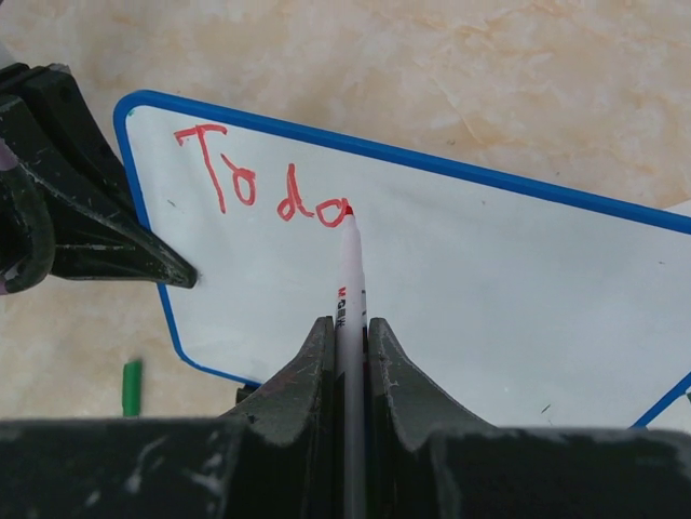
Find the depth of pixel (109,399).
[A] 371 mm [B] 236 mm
[A] 371 mm

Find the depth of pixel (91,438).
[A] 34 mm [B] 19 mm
[A] 34 mm

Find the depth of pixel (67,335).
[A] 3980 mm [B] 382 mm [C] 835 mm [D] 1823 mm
[B] 382 mm

